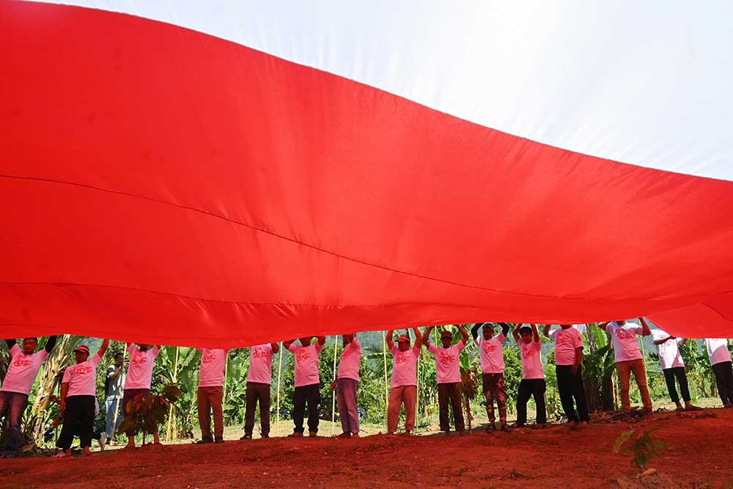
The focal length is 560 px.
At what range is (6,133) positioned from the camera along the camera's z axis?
9.36ft

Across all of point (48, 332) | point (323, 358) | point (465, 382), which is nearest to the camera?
point (48, 332)

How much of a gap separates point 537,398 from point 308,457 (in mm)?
3495

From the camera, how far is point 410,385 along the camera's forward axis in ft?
24.6

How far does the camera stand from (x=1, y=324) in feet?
16.4

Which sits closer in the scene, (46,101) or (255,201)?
(46,101)

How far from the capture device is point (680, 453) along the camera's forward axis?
18.2 feet

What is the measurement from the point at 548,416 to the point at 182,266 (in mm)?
11612

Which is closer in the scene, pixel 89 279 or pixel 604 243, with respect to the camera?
pixel 604 243

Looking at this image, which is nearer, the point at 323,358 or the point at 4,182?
the point at 4,182

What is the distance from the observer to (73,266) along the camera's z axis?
4.27m

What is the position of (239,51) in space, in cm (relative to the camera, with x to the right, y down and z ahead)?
(-56, -85, 248)

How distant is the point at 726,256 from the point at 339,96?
2.84m

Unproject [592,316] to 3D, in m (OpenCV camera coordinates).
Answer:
(1.94, 0.62, 4.84)

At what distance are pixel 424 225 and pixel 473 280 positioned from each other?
0.81 meters

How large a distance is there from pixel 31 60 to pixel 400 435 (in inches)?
229

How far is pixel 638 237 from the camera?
349 cm

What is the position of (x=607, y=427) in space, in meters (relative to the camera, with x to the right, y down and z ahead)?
(2.97, 2.26, 6.96)

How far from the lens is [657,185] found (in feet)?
10.1

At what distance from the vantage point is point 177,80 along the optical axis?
256cm

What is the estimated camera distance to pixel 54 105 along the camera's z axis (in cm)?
268

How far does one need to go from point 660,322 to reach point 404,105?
4772mm

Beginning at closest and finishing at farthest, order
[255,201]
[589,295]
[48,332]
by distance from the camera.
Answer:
[255,201] < [589,295] < [48,332]
